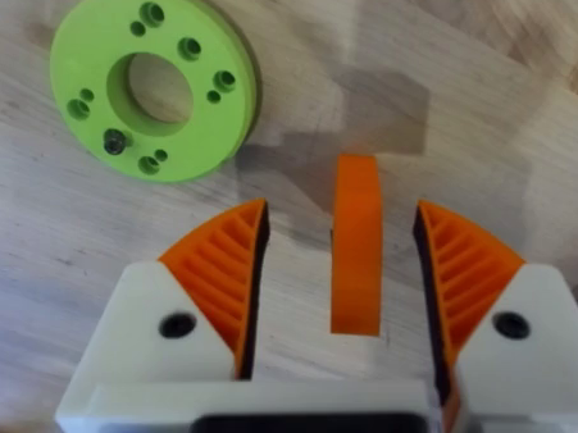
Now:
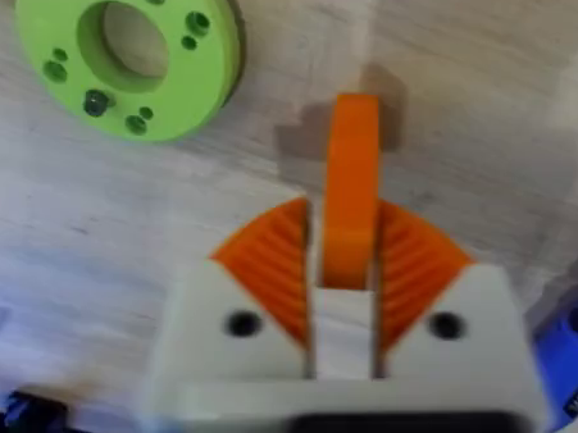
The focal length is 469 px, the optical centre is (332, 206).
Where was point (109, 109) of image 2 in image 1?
[127, 149]
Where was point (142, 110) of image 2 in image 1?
[158, 152]
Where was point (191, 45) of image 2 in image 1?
[215, 99]
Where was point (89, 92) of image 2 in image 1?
[109, 132]
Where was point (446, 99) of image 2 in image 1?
[435, 166]
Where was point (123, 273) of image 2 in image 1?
[102, 308]
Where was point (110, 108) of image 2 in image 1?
[128, 148]
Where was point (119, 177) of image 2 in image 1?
[117, 212]
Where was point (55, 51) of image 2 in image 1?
[83, 91]
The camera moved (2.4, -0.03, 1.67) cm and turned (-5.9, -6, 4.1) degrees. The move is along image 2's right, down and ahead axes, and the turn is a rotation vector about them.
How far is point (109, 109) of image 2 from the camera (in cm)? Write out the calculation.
Match in image 1: (127, 149)
Lens distortion: small
With the camera's turn undone = (127, 149) rotated by (5.9, 6, -4.1) degrees = (175, 115)
Shift in x = 175 - 109 = 66 px
Pixels from centre = 175 - 332 = -157 px
Depth = (focal length * move right - pixels from centre * move ahead) / shift = (469 * 2.4 - (-157) * 1.67) / 66 = (1125.6 - (-262.19)) / 66 = 1387.79 / 66 = 21.0 cm
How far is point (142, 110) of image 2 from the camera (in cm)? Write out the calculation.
Match in image 1: (158, 152)
Lens distortion: small
With the camera's turn undone = (158, 152) rotated by (5.9, 6, -4.1) degrees = (205, 116)
Shift in x = 205 - 142 = 63 px
Pixels from centre = 205 - 332 = -127 px
Depth = (focal length * move right - pixels from centre * move ahead) / shift = (469 * 2.4 - (-127) * 1.67) / 63 = (1125.6 - (-212.09)) / 63 = 1337.69 / 63 = 21.2 cm
